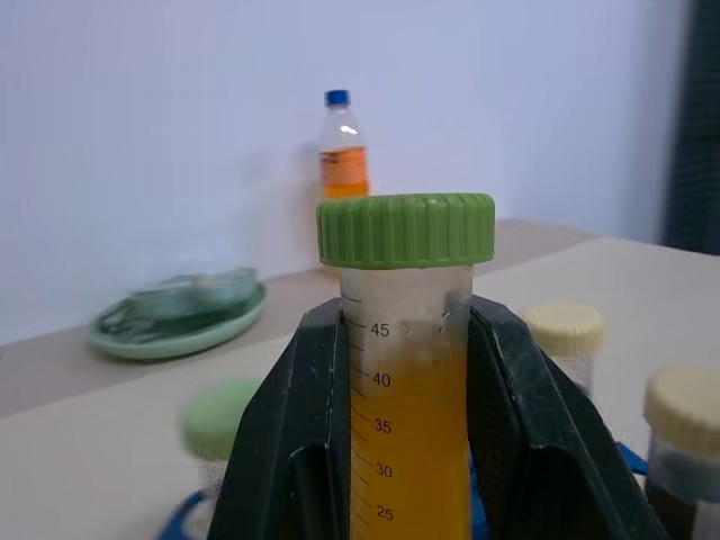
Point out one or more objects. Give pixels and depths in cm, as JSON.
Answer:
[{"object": "green cap", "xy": [405, 231], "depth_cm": 7.3}]

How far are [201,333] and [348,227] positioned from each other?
1.380 feet

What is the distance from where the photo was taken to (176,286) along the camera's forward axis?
48.0cm

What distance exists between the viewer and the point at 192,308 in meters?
0.47

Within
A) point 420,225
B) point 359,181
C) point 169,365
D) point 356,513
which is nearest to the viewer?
point 420,225

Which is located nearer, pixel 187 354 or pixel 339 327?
pixel 339 327

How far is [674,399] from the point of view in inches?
5.24

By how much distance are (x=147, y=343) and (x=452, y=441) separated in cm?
43.2

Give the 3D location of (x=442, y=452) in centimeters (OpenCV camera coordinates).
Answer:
(1.6, 3.6, 8.7)

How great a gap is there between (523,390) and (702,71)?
1.26 metres

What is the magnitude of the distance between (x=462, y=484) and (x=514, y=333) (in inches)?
1.49

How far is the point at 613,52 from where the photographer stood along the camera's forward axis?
34.29 inches

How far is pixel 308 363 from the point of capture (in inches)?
2.77

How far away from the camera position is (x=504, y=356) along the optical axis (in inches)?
2.77

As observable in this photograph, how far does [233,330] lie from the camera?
47.4 cm

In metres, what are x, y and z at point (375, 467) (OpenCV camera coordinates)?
(0.003, 0.040, 0.089)

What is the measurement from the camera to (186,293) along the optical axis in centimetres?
46.7

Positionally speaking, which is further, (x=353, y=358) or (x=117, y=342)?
(x=117, y=342)
